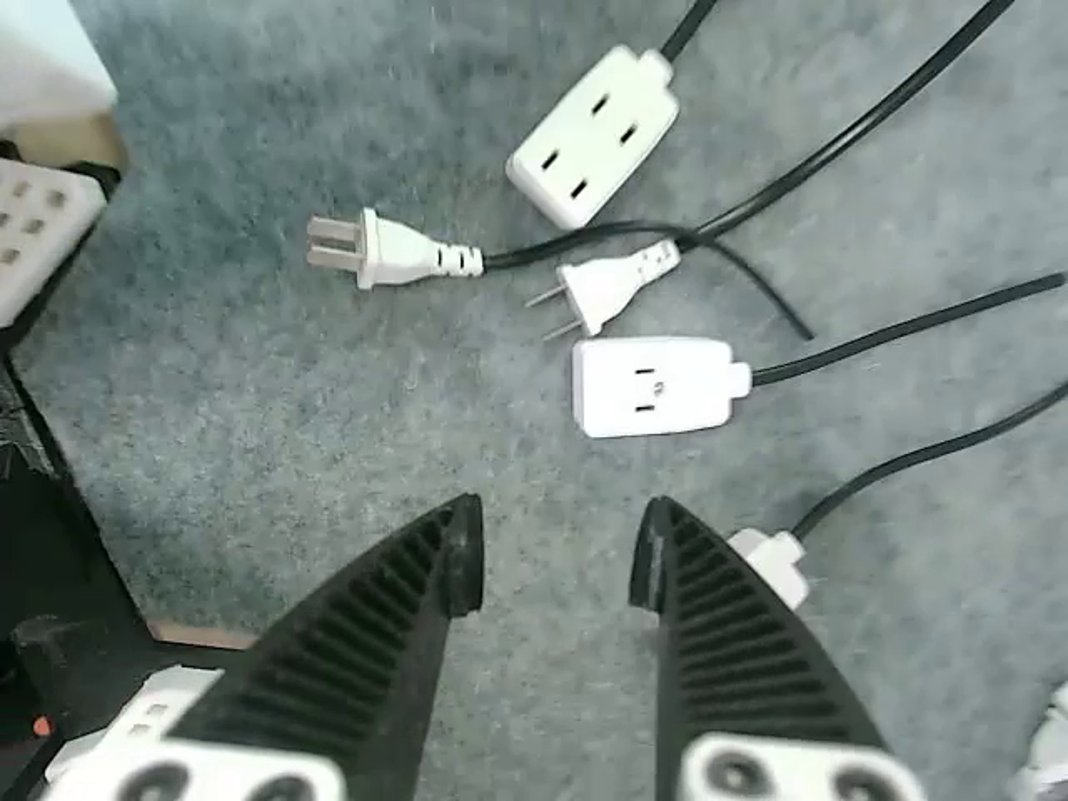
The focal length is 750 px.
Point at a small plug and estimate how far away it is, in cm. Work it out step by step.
Location: (603, 284)
Endpoints: (584, 262), (623, 307)
Size in the image = sqrt((623 - 584)**2 + (307 - 262)**2) = 60 px
Actual size ~ 1.9 cm
Depth = focal length * actual size / size in the image = 750 * 1.9 / 60 = 23.8 cm
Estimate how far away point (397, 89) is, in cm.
23.3
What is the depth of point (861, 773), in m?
0.074
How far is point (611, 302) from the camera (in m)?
0.242
